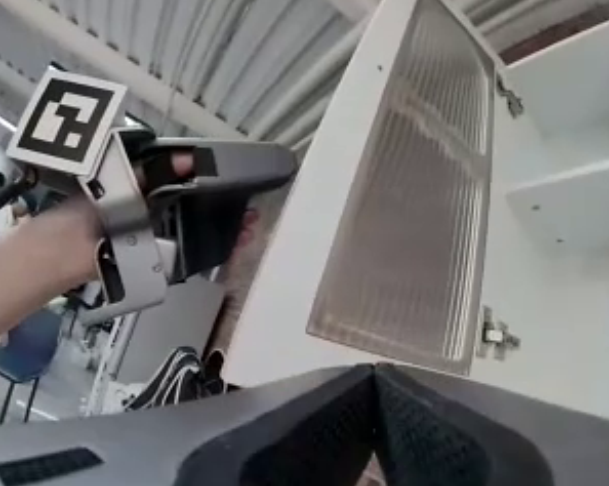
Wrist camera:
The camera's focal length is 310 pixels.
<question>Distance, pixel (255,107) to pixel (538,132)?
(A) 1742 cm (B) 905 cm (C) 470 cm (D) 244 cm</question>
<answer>D</answer>
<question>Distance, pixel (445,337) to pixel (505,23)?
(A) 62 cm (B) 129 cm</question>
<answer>B</answer>
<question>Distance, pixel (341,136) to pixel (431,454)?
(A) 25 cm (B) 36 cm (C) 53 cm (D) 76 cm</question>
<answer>A</answer>
